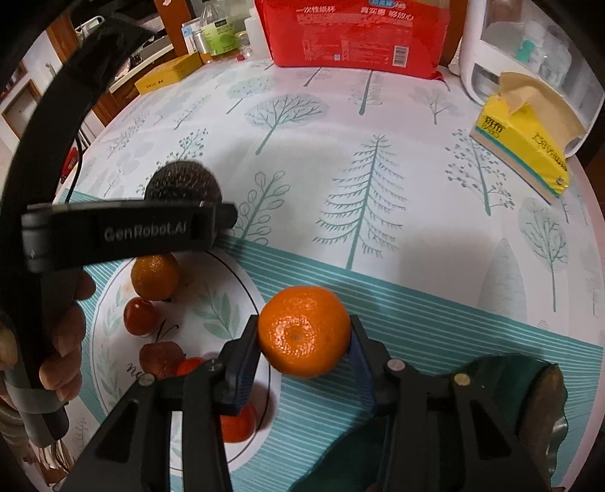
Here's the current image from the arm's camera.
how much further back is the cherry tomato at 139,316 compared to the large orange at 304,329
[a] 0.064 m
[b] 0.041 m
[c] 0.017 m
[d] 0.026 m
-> b
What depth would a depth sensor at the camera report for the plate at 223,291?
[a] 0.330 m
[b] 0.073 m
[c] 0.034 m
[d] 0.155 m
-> d
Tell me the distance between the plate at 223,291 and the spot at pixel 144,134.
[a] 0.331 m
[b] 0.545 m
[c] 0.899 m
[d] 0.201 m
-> a
